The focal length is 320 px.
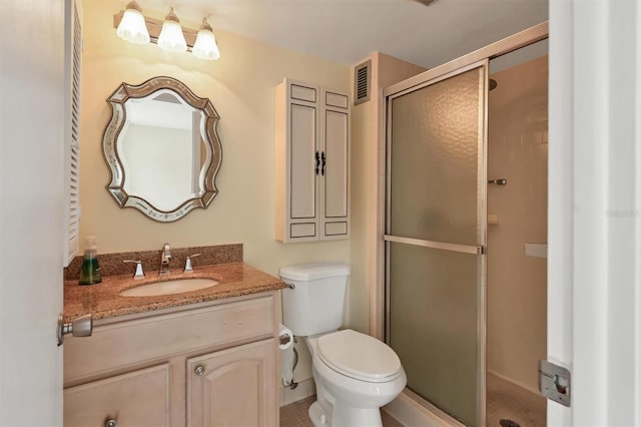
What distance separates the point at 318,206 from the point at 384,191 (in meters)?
0.44

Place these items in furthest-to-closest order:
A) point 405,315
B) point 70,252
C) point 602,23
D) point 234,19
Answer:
1. point 405,315
2. point 234,19
3. point 70,252
4. point 602,23

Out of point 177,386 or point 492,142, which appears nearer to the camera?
point 177,386

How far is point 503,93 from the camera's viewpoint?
2070 millimetres

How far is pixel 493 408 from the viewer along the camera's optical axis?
192 cm

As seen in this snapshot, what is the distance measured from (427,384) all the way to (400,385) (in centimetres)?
52

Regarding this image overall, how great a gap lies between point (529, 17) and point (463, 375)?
186 centimetres

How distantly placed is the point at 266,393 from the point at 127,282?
79cm

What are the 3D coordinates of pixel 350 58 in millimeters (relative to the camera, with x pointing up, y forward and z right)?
(1023, 2131, 195)

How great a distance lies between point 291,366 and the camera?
1945 mm

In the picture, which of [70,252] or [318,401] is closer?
[70,252]

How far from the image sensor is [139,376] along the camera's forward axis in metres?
1.15

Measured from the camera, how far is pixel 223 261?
5.90 ft

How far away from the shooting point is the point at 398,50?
202cm

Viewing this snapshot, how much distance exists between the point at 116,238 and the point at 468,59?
6.25ft

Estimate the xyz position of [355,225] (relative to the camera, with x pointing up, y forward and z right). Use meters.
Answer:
(-0.08, 2.23, 0.24)

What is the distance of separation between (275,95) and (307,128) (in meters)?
0.28

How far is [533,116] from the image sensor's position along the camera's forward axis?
1946mm

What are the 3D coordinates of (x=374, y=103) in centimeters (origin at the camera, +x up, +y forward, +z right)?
(70, 207, 34)

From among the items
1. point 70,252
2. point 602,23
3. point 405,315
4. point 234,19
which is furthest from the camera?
point 405,315

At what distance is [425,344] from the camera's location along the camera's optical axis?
1884 mm

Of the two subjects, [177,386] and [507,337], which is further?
[507,337]

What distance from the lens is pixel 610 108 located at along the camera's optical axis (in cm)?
37
